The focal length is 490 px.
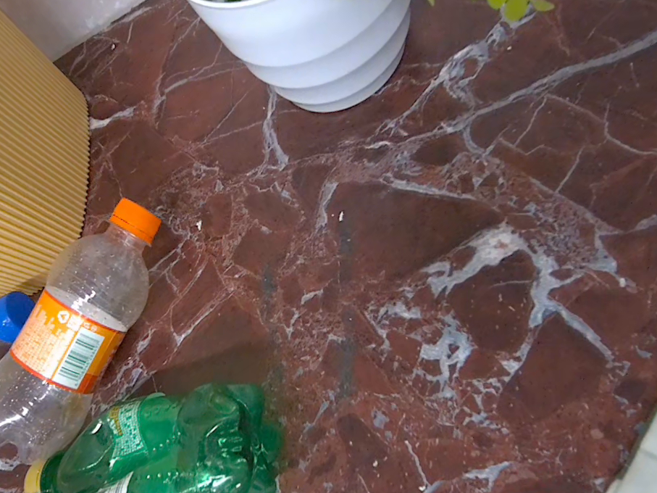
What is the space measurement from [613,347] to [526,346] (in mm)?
35

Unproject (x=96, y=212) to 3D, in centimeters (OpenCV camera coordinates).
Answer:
(-18.5, -2.5, 36.6)

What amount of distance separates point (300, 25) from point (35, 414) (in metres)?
0.248

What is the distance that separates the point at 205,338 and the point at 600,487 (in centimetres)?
21.0

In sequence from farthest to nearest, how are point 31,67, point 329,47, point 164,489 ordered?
point 31,67
point 329,47
point 164,489

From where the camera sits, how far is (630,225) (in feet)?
0.833

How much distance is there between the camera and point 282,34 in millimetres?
238

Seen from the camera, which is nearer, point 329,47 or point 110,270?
point 329,47

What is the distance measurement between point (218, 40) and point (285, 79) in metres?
0.141

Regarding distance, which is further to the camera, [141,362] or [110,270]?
[141,362]

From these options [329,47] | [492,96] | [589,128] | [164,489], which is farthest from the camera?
[492,96]

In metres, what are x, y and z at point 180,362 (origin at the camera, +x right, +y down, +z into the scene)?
(-0.096, 0.069, 0.302)

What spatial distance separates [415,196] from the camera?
0.291m

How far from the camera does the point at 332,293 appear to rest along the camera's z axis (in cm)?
28.7

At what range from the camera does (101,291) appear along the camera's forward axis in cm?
28.0

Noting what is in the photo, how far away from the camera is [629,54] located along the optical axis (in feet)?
0.924

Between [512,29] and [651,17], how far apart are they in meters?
0.066

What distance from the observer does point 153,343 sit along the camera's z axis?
31.3 cm

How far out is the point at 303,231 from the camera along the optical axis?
0.305m

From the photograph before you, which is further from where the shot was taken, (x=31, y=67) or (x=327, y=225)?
(x=31, y=67)

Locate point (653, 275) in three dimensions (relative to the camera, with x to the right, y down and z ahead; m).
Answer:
(0.144, 0.012, 0.244)

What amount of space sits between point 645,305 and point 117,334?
27.8cm

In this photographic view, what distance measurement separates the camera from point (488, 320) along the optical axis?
25.8cm
